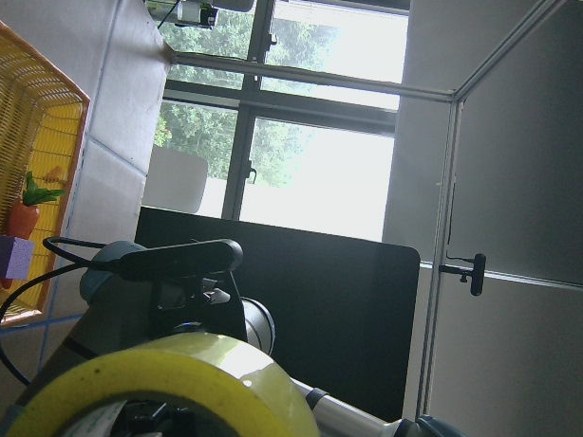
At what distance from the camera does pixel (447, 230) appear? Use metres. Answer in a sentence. Seen from the camera, pixel (447, 230) lies at a depth of 1.265 metres.
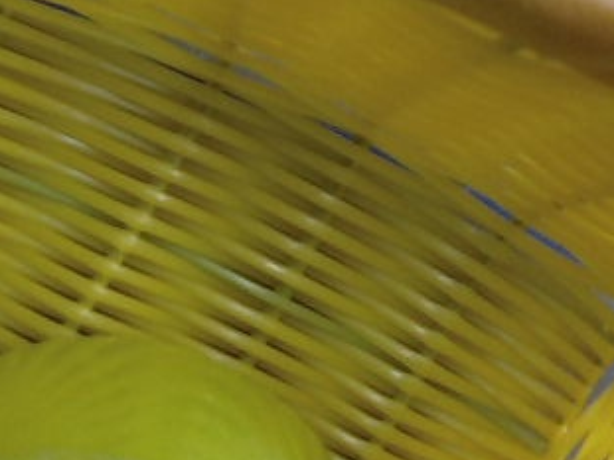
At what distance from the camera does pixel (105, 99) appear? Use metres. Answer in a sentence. Seen from the camera, pixel (105, 99) lies at a depth of 0.174 metres.
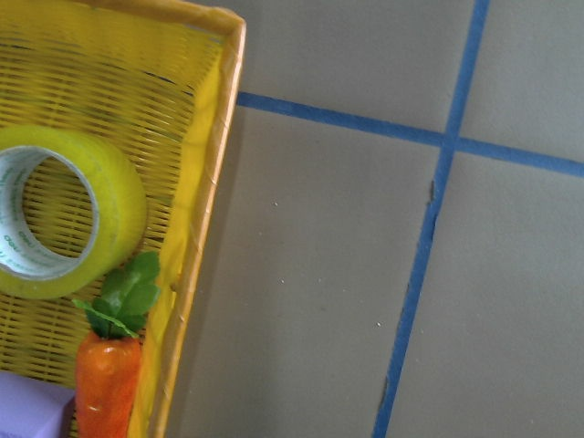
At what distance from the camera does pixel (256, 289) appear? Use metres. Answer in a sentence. Seen from the camera, pixel (256, 289) lies at a depth of 0.315 metres.
